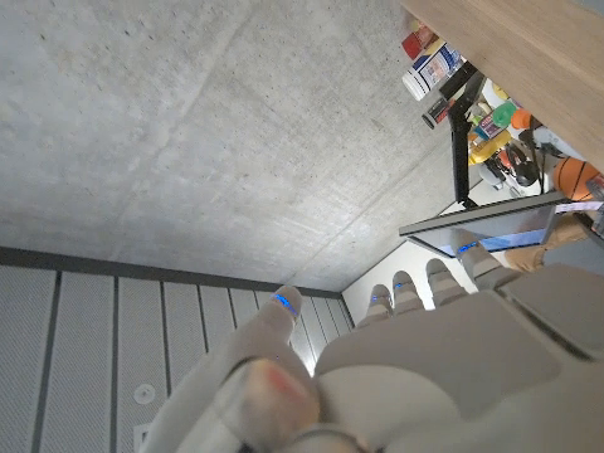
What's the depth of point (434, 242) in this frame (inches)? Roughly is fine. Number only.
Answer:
34
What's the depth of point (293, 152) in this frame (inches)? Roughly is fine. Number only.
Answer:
54
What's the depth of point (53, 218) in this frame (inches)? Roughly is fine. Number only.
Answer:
49
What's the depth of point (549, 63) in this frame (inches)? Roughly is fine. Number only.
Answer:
13
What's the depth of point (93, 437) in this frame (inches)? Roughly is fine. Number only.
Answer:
42
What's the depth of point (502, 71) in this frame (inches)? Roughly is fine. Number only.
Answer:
18
